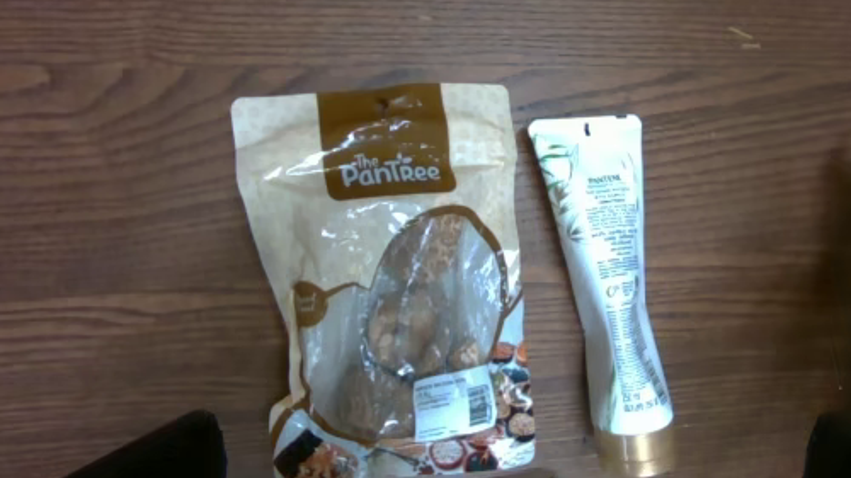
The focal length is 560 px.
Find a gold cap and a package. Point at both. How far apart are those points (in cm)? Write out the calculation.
Gold cap: pixel (633, 456), depth ≈ 31.0 cm
Package: pixel (376, 169), depth ≈ 29.7 cm
Gap in the image plane ≈ 21.3 cm
Depth gap = 31.0 − 29.7 = 1.3 cm
Total distance = √(gap in the image plane² + depth gap²) = √(21.3² + 1.3²) = 21.3 cm
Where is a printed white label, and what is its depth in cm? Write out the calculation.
Pixel: (453, 397)
Edges: (415, 412), (492, 396)
Apparent span = √((492 − 415)² + (412 − 396)²) = 79 px
True span ≈ 4.5 cm
Depth = focal length × true span / apparent span = 560 × 4.5 / 79 = 31.9 cm
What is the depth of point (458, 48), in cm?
33.2
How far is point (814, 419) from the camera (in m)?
0.392
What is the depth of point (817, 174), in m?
0.385
